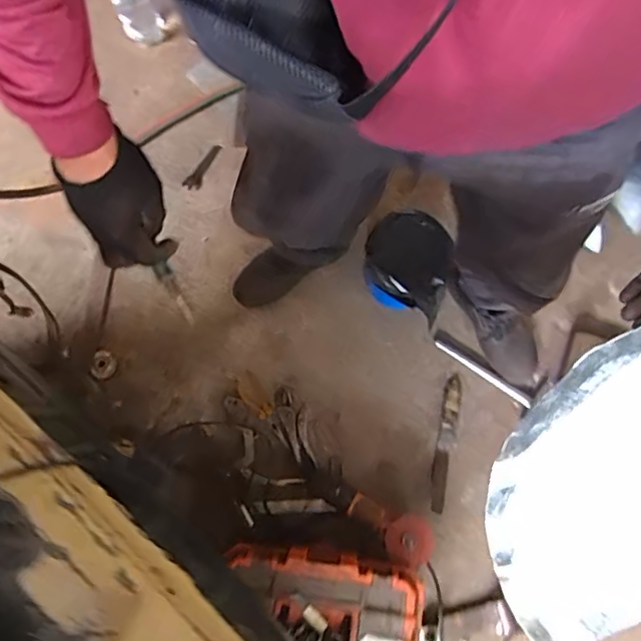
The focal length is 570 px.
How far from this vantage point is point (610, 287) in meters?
1.467

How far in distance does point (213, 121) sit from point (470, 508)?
3.921 feet

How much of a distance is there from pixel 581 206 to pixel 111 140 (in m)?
0.546

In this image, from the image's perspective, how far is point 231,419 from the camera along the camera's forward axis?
1.355 meters

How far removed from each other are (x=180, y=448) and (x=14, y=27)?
3.475ft

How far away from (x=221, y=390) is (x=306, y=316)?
27.4 cm

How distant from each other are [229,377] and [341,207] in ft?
1.972

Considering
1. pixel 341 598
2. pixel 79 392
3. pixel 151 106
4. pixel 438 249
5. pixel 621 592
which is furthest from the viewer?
pixel 151 106

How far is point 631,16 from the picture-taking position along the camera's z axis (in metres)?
0.297

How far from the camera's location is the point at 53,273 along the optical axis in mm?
1471

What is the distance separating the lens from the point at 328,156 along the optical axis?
0.800 meters

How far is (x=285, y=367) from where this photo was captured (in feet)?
4.600

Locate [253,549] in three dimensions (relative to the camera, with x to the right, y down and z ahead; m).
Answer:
(-0.130, 0.445, 1.117)

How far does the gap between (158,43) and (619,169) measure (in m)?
1.371

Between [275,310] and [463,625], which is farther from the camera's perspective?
[275,310]

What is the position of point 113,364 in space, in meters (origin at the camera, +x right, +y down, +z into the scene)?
(-0.505, 0.106, 1.402)

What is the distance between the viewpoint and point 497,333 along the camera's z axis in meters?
1.355

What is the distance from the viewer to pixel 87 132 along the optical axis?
49.4 cm

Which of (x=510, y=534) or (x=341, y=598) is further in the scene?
(x=341, y=598)

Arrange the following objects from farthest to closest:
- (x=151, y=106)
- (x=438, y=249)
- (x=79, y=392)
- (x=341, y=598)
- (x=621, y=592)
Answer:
1. (x=151, y=106)
2. (x=79, y=392)
3. (x=438, y=249)
4. (x=341, y=598)
5. (x=621, y=592)

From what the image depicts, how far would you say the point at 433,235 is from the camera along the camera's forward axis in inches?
48.70

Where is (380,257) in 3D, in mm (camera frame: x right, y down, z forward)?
(129, -136, 1245)

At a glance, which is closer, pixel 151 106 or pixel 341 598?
pixel 341 598
